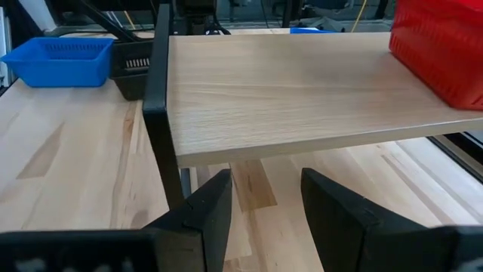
Prompt: Along the direction of approach, how far does the red basket at pixel <436, 36> lie ahead of the tips?
Response: 13.1 centimetres

Prompt: Looking at the image, is the red basket at pixel <436, 36> situated on the gripper's left or right?
Response: right

Prompt: which way in the cam pic up or down so the jaws face the red basket at pixel <436, 36>
Response: up

